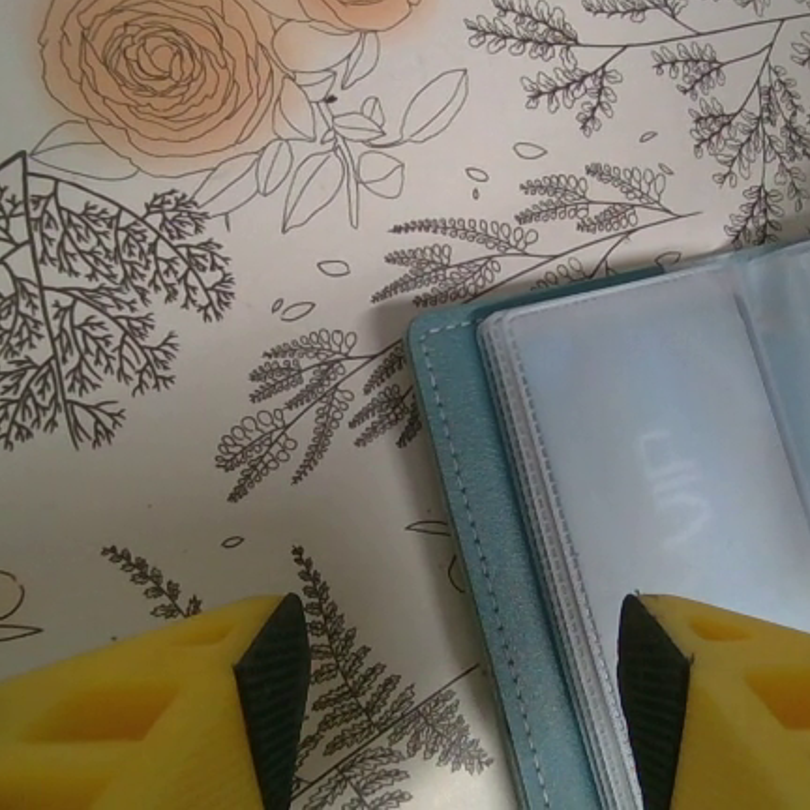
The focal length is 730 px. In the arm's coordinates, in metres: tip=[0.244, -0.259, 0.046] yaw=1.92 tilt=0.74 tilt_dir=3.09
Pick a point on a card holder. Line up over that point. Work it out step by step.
Card holder: pixel (728, 454)
Going straight down, the gripper lands at: (401, 604)
Offset right in the image ≈ 0.060 m
Offset up in the image ≈ 0.025 m
Image right, in the arm's axes = (cos(yaw), sin(yaw)) = (cos(1.92), sin(1.92)) = (-0.342, 0.940)
Image up, in the arm's axes = (-sin(yaw), cos(yaw)) = (-0.940, -0.342)
Move = offset right · image right + offset up · image up = 0.060 · (-0.342, 0.940) + 0.025 · (-0.940, -0.342) = (-0.044, 0.048) m
Target = tip + move = (0.244, -0.259) + (-0.044, 0.048) = (0.200, -0.211) m
Length of the move = √((-0.044)² + 0.048²) = 0.065 m
Lined up to begin with (within 0.02 m)? 0.065 ≥ 0.02, so no
